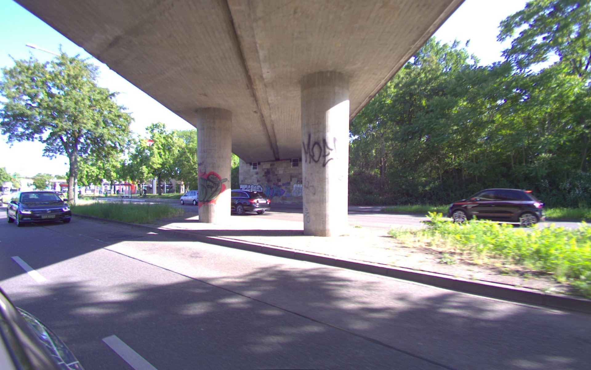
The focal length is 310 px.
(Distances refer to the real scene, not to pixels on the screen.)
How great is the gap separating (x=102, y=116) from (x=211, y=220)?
17.3 meters

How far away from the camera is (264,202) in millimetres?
16113

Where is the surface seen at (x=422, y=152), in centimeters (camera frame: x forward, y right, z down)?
(2794, 1197, -278)

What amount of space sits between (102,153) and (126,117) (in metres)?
5.95

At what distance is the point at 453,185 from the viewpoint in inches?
976

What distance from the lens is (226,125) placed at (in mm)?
11952

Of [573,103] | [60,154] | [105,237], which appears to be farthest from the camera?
[60,154]

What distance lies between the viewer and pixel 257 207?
55.0 ft

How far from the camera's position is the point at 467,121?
2119 centimetres

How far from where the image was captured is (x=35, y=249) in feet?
25.3

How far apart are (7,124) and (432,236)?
26890 mm

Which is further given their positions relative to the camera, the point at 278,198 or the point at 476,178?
the point at 476,178

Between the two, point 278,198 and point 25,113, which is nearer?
point 278,198

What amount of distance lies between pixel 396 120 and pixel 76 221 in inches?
928

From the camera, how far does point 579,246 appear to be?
487 centimetres

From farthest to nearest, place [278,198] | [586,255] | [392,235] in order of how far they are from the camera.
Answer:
[278,198] → [392,235] → [586,255]

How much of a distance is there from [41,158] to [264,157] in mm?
17608

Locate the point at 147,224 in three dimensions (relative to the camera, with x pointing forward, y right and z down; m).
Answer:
(11.85, -5.52, 1.51)

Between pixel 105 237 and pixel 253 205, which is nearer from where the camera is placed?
pixel 105 237

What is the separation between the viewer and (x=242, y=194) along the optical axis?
17.9 metres

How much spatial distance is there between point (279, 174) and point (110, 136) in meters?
15.5

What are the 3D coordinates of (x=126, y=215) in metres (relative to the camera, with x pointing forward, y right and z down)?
(13.26, -7.12, 1.33)

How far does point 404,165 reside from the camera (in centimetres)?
2757
